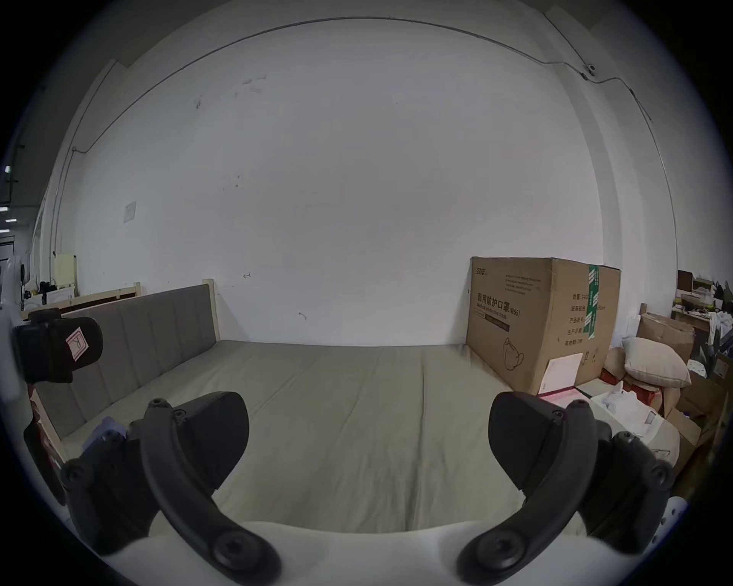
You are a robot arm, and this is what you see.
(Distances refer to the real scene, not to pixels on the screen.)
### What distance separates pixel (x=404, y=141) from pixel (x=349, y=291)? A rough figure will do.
Roughly 893 mm.

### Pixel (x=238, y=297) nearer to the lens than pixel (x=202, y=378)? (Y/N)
N

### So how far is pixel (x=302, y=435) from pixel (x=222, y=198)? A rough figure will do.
Best guess: 1312 mm.

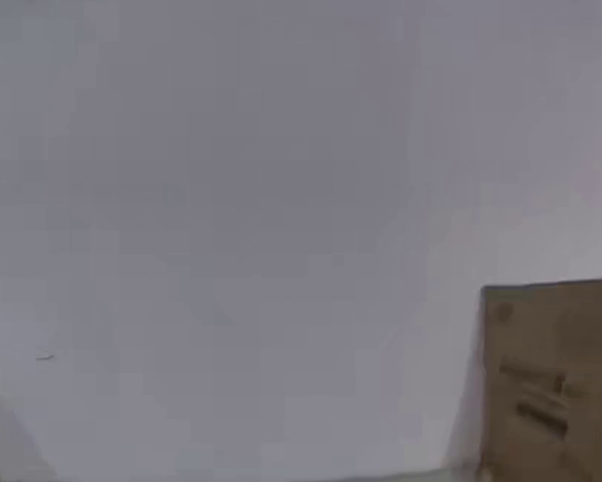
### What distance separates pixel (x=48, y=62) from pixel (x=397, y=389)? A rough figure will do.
Roughly 1510 mm.

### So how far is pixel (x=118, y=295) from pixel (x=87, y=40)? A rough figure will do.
Best guess: 881 mm.

